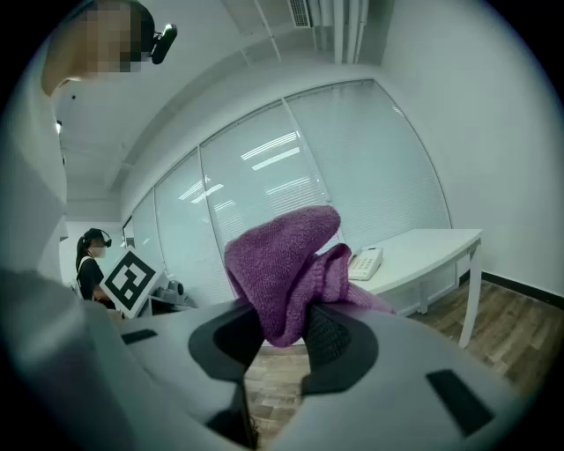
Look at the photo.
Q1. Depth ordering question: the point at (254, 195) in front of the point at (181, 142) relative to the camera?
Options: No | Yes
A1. Yes

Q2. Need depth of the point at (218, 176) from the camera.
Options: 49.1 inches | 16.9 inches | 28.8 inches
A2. 49.1 inches

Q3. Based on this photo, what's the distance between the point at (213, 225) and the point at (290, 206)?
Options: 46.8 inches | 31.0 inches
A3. 31.0 inches

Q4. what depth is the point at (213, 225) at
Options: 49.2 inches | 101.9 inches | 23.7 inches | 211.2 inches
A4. 49.2 inches

